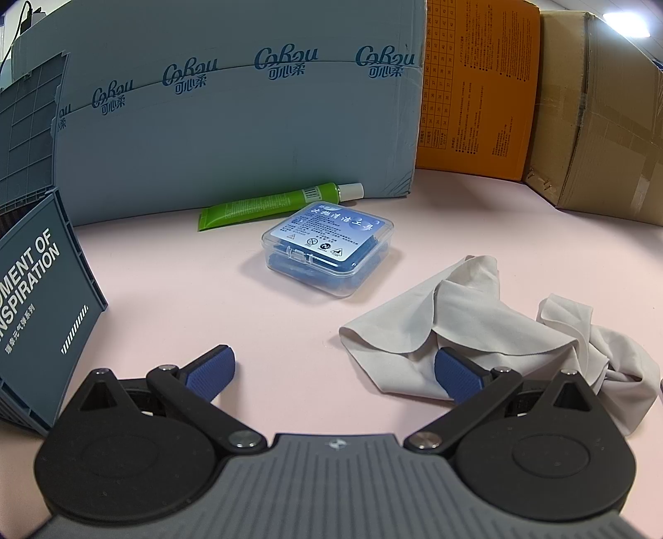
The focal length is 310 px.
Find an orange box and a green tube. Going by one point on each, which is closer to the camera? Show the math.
Orange box: pixel (477, 90), depth: about 32.4 cm
Green tube: pixel (273, 205), depth: about 27.1 cm
Comparison: 27.1 < 32.4
Closer to the camera: green tube
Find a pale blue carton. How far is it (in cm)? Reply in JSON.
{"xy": [241, 116], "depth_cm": 24.0}
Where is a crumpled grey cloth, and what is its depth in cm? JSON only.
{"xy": [477, 315], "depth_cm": 14.5}
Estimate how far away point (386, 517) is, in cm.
3.7
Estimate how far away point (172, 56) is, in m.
0.19
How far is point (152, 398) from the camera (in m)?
0.08
